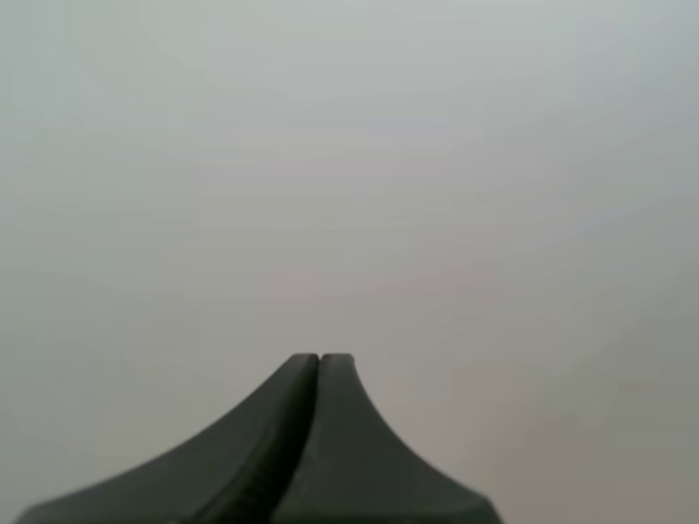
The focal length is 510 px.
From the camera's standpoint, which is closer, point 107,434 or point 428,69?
point 428,69

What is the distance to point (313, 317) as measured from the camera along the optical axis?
0.453m

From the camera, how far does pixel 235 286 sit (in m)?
0.455

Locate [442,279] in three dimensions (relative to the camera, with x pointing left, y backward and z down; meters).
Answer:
(-0.082, -0.443, 0.015)

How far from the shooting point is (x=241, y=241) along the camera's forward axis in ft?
1.481

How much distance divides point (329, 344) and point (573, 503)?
0.938ft

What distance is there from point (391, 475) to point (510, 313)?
1.336 ft

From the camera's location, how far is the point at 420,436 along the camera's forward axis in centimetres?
47.3

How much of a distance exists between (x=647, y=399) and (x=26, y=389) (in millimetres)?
578

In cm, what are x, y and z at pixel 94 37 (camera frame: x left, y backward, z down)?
(21.6, -43.3, -19.1)

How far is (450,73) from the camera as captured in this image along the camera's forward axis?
0.411m

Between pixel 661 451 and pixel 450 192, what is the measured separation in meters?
0.325

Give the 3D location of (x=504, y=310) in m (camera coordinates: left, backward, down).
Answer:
(-0.138, -0.447, 0.044)

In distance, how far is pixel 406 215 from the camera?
433 millimetres

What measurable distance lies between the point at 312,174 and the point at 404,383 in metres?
0.205

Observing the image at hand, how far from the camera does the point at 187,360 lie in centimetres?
46.7

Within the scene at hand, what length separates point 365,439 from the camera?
0.077 metres

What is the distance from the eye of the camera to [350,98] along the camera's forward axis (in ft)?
1.383

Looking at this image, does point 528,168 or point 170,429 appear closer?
point 528,168

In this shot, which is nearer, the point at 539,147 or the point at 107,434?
the point at 539,147

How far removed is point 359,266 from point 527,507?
288 mm
